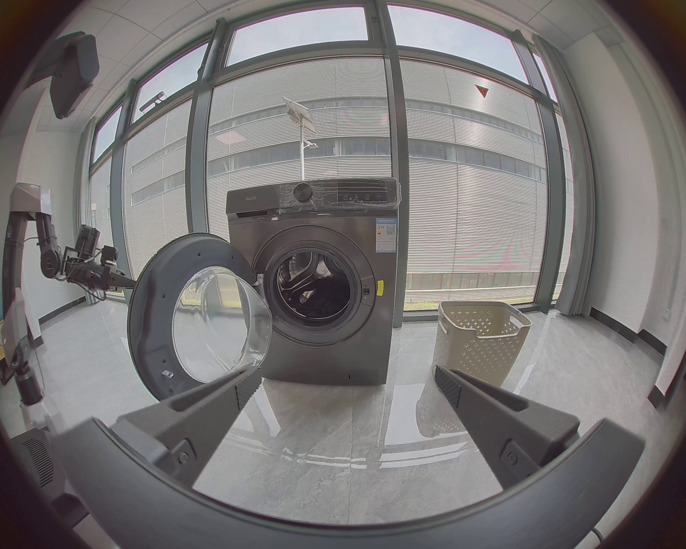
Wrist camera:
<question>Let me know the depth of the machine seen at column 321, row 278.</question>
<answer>Somewhere near 69.0 cm.</answer>
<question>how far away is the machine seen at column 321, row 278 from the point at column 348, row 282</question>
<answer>11.8 cm</answer>
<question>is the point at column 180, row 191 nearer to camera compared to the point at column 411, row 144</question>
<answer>no</answer>
